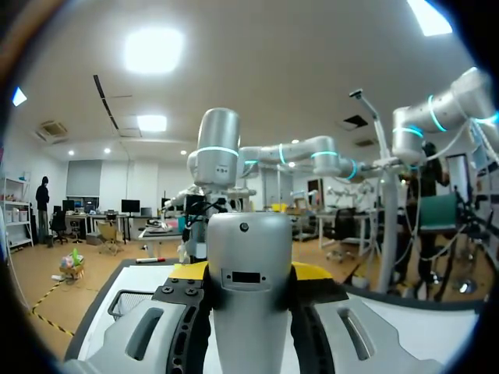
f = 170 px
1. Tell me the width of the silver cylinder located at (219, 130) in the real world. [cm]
9.1
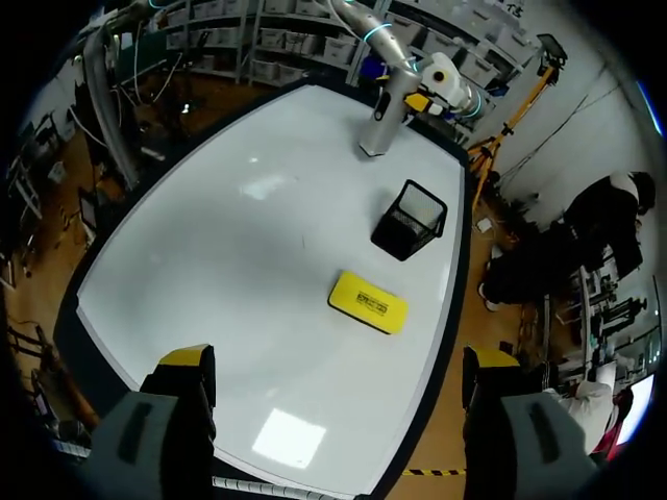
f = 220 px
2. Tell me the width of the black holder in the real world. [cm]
7.6
